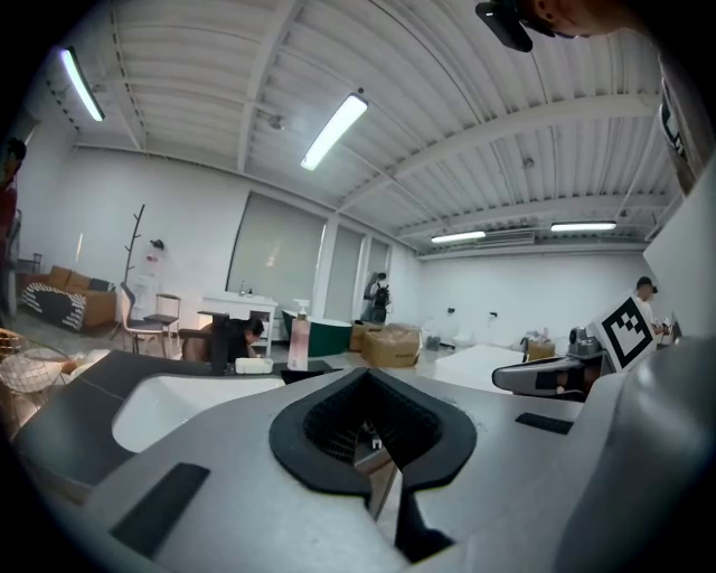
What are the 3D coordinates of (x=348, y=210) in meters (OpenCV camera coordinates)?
(-0.364, -1.574, 3.424)

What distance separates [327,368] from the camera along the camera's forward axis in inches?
23.91

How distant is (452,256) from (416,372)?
3.352 metres

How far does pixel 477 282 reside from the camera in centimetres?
403.0

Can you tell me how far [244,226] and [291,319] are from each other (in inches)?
71.51

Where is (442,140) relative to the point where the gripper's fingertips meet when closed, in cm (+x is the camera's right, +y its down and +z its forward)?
(90.0, -176.9, 143.8)

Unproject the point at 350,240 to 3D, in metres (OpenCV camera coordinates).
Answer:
(-0.348, -1.050, 3.871)

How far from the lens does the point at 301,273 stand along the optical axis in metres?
3.175

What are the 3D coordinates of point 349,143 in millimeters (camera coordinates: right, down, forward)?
(-210, -1845, 1837)

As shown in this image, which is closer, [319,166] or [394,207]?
[319,166]

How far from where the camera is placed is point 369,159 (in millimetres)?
2096

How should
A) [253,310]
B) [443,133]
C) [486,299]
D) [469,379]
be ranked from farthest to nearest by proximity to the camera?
[486,299] > [253,310] > [443,133] > [469,379]

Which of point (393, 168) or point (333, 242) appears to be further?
point (333, 242)

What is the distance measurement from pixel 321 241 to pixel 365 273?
4.072ft

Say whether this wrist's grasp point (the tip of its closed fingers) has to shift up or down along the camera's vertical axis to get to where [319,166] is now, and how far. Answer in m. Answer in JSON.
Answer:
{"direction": "up", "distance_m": 1.931}

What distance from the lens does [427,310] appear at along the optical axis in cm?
504.2

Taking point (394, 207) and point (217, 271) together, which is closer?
point (217, 271)

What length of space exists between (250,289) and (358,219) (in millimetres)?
2572

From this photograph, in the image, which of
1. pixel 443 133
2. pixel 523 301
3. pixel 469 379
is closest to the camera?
pixel 469 379

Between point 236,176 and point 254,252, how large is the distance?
1420 millimetres

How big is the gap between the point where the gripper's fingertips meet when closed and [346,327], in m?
2.879

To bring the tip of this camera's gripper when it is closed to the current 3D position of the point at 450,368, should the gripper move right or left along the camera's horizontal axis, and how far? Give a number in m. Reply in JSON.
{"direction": "right", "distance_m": 0.712}

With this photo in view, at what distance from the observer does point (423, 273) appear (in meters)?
5.376

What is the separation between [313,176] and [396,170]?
143.3 cm

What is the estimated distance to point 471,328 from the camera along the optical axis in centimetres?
394.6

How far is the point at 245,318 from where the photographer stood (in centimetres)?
202.8

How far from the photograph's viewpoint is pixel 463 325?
162.49 inches
